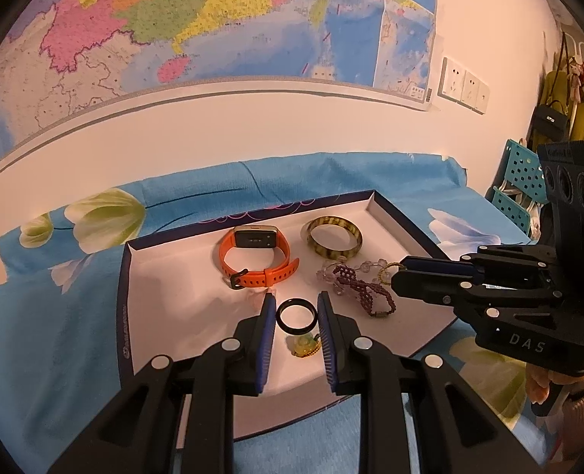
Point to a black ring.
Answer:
(296, 317)

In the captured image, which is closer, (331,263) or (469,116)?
(331,263)

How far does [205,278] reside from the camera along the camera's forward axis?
20.2cm

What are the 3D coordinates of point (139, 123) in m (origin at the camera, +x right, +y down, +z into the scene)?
(-0.179, -0.132, 0.208)

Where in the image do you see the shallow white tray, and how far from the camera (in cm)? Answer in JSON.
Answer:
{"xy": [171, 276], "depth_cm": 19.8}

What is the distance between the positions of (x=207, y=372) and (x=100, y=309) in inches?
7.11

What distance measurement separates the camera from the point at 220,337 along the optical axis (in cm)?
16.3

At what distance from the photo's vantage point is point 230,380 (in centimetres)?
6.5

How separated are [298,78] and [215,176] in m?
0.165

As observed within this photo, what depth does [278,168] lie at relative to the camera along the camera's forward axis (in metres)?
0.305

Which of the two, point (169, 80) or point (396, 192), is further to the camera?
point (396, 192)

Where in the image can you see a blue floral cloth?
(64, 337)

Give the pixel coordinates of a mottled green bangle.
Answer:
[334, 237]

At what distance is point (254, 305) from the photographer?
0.187 metres

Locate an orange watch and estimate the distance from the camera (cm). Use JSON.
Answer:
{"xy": [255, 257], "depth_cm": 22.7}

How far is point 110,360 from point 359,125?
42.5 cm

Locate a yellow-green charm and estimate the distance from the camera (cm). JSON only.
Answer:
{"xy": [303, 345], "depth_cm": 15.8}

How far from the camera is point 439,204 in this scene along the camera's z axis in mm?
347

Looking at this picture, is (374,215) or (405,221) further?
(374,215)

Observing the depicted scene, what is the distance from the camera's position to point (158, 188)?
0.253m

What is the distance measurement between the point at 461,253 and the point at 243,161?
318mm

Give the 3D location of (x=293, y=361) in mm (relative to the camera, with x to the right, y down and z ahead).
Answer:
(1, 91, 155)

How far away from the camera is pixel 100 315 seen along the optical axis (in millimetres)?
153
